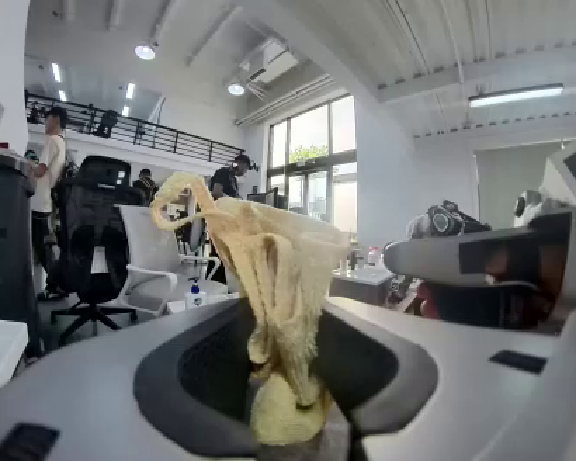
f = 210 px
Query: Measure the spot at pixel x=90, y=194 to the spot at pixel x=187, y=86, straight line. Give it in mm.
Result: 6588
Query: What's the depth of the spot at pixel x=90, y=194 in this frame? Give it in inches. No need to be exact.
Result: 34
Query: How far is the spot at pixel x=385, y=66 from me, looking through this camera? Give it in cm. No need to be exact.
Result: 182
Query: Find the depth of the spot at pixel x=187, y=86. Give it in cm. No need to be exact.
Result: 534
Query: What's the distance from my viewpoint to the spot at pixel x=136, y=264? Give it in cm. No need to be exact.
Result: 96
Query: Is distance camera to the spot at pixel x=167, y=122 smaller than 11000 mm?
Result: yes
